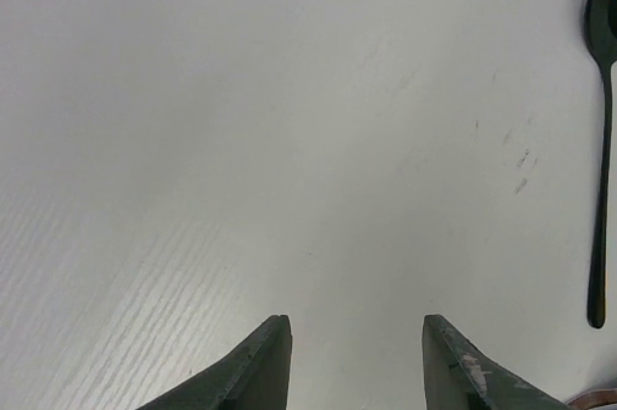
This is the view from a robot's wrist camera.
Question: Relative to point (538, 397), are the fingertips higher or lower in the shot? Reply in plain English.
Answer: In the shot, the fingertips appear higher than point (538, 397).

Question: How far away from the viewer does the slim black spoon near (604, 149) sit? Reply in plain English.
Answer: The picture puts the slim black spoon near (604, 149) at a depth of 31.0cm.

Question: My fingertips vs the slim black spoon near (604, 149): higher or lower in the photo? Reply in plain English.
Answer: In the photo, the fingertips appear lower than the slim black spoon near (604, 149).

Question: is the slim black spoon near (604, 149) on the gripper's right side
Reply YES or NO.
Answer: YES.

